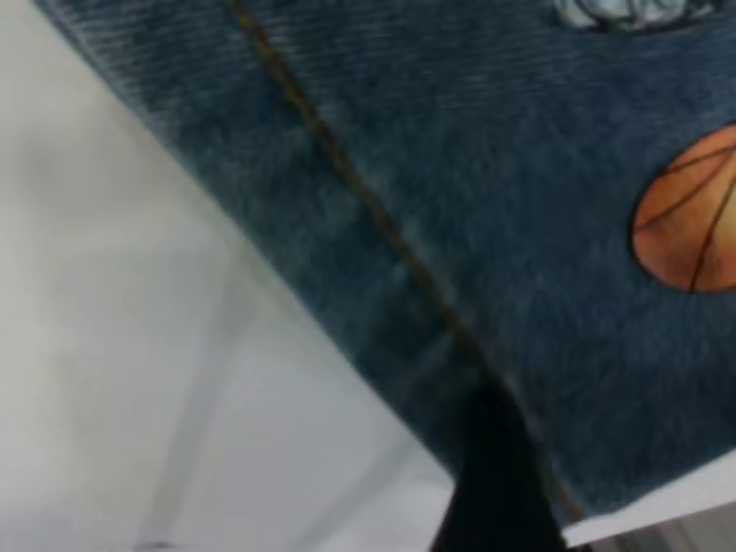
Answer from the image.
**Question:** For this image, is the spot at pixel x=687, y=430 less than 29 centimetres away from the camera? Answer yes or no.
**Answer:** Yes

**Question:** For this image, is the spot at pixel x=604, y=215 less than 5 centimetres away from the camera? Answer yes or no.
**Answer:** No

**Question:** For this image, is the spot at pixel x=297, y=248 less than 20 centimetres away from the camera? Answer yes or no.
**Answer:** Yes

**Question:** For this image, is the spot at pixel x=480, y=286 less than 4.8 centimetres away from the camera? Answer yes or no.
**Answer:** No

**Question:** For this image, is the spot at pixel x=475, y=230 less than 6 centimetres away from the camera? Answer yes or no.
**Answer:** No

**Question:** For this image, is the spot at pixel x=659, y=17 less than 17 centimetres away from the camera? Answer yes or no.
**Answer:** Yes

